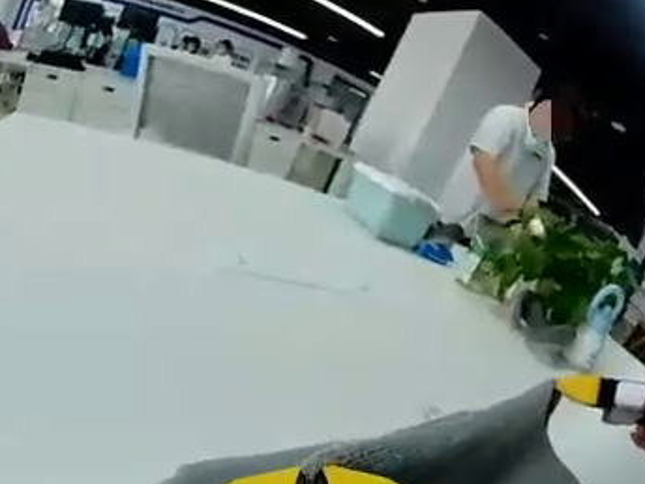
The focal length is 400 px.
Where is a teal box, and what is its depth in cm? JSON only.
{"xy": [390, 203], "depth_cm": 90.8}
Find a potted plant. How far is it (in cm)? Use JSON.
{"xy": [552, 267], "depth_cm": 77.7}
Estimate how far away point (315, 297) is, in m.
0.51
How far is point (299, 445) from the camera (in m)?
0.27
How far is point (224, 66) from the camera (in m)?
0.97
